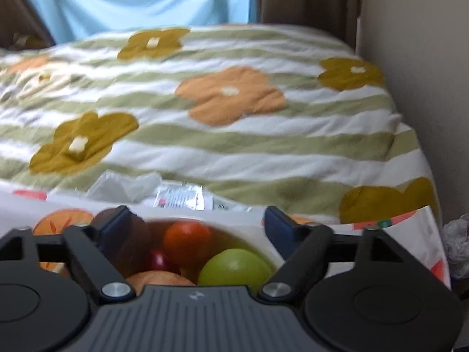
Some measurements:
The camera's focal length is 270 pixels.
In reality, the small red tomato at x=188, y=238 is 35 mm wide.
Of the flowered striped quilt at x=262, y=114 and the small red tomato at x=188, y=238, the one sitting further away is the flowered striped quilt.
